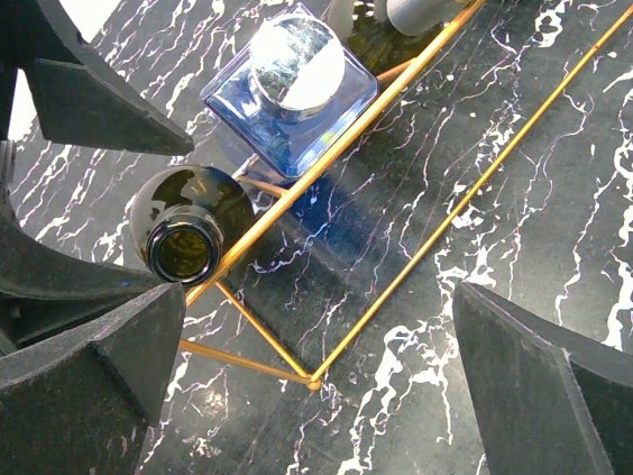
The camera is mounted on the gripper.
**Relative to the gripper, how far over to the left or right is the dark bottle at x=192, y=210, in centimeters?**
Roughly 4.5cm to the left.

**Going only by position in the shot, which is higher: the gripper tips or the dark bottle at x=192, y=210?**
The dark bottle at x=192, y=210 is higher in the shot.

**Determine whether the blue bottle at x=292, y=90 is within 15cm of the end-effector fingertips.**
yes

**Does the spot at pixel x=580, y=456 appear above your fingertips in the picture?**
No.

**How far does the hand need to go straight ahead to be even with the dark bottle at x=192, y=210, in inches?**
2.0in more.

